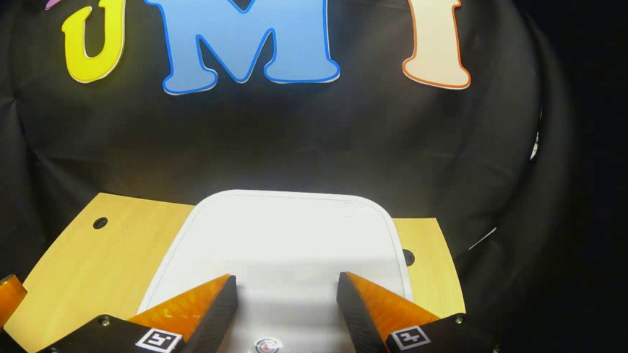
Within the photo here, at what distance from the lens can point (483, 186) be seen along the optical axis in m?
0.543

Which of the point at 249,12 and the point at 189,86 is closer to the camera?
the point at 249,12

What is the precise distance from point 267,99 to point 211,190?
29.8 cm

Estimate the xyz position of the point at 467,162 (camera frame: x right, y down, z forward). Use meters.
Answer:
(0.405, -0.047, 0.515)

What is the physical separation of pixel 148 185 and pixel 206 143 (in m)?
0.260

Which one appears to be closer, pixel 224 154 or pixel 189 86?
pixel 189 86

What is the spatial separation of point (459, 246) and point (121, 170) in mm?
1121

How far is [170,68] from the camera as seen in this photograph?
0.345m

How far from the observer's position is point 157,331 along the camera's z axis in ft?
0.187

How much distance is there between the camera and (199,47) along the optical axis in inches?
12.90

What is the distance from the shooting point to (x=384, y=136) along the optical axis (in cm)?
47.6

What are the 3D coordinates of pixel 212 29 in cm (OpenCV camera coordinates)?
(-17.3, -30.6, 30.9)

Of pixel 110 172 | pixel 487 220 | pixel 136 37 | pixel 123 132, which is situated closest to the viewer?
pixel 136 37

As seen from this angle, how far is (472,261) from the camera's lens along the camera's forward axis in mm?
638

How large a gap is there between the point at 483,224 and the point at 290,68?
0.756m

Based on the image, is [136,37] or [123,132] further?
[123,132]

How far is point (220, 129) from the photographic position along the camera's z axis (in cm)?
44.1

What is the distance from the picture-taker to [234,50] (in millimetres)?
342

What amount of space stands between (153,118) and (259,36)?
0.987 feet

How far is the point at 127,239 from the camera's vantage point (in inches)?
17.06

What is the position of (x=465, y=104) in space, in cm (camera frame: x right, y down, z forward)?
(35.2, -18.9, 42.8)

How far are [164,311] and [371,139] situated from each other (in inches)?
18.76

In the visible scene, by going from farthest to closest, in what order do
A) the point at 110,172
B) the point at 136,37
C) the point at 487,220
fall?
the point at 487,220 > the point at 110,172 > the point at 136,37
